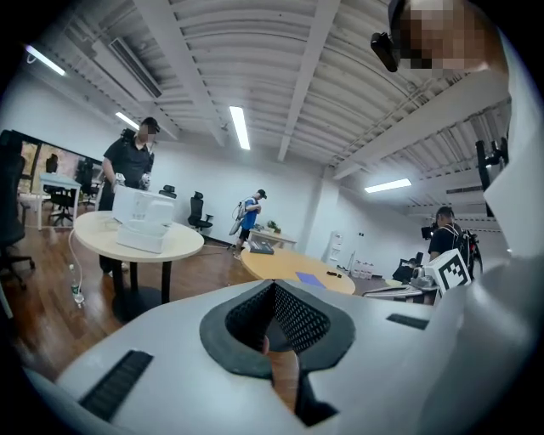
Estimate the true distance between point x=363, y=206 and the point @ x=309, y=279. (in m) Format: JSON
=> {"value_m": 4.1}
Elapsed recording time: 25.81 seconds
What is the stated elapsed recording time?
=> The stated elapsed recording time is 25.81 seconds.
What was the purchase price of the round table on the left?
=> The photo cannot show that.
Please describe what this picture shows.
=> A wide-angle view of a bright indoor workspace shows several people among tables and office chairs, with part of a gripper in the foreground.
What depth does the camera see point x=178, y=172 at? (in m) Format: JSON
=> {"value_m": 3.3}
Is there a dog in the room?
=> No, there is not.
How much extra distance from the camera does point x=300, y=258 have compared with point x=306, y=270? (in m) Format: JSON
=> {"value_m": 0.3}
